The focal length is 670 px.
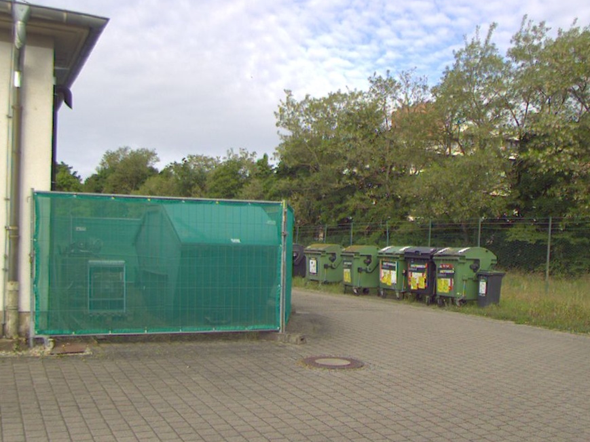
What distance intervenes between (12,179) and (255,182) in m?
65.3

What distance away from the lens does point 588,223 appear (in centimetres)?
3489

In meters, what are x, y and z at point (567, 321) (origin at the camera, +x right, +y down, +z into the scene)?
(5.01, 1.79, 12.25)

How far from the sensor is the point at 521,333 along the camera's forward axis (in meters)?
11.1

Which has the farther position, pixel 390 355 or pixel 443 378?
pixel 390 355

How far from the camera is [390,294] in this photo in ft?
57.8

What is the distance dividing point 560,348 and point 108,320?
6842 millimetres

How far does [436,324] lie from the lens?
1165 centimetres

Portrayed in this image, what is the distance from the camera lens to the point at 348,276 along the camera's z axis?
19495 mm

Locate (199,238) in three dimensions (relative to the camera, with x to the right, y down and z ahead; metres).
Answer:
(-1.34, 0.25, 9.42)

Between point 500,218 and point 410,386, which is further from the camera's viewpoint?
point 500,218

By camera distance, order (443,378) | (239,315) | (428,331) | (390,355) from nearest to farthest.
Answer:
1. (443,378)
2. (390,355)
3. (239,315)
4. (428,331)

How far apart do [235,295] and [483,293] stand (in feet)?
23.2

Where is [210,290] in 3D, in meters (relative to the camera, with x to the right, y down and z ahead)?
(-1.19, 0.96, 9.41)

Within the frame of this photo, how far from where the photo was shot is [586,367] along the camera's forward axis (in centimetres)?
821

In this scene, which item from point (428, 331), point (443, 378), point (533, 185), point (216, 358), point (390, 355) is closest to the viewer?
point (443, 378)

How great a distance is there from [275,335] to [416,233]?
1527 inches

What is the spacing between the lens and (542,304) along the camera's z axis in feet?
47.0

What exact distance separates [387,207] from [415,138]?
7.79 meters

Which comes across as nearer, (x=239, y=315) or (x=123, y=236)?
(x=123, y=236)

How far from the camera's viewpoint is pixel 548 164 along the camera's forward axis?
120 feet

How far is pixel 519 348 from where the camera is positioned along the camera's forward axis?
949cm

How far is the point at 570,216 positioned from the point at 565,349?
2626 cm
